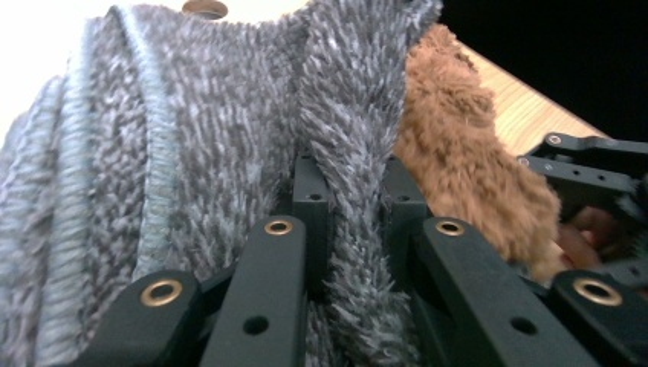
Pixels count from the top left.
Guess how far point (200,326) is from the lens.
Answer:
About 63 millimetres.
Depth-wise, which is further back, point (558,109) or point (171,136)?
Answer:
point (558,109)
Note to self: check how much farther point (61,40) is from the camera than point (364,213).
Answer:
Roughly 214 millimetres.
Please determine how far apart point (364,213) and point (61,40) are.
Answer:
They're about 357 millimetres apart.
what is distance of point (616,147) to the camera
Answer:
Depth: 157 millimetres.
